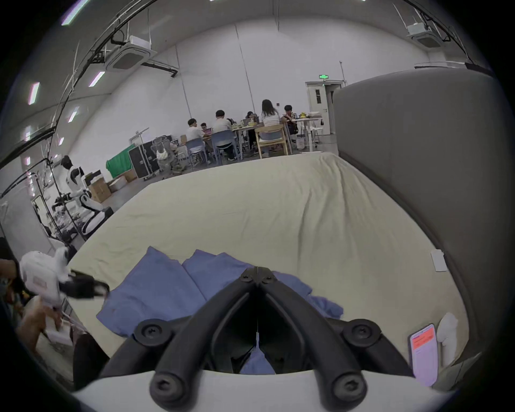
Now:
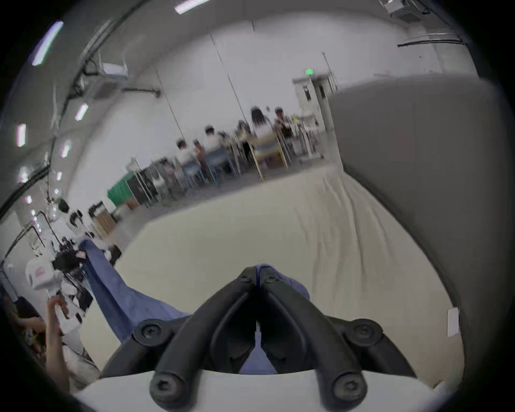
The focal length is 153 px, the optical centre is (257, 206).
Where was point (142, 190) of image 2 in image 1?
[143, 163]
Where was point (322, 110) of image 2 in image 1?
[329, 114]
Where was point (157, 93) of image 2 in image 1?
[173, 73]
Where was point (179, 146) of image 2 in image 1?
[189, 124]
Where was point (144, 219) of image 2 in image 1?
[141, 191]
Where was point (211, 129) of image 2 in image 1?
[221, 114]
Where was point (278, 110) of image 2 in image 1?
[287, 108]
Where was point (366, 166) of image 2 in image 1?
[356, 147]
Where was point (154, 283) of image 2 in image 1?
[152, 222]
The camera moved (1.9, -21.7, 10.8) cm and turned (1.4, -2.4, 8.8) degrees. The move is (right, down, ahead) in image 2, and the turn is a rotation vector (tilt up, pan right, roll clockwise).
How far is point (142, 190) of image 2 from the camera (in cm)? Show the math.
Same point in image 1: (143, 163)
Lens distortion: too large to triangulate
Depth ≈ 431.0 cm
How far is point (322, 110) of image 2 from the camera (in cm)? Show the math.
Same point in image 1: (329, 114)
Lens distortion: too large to triangulate
Depth ≈ 493.7 cm
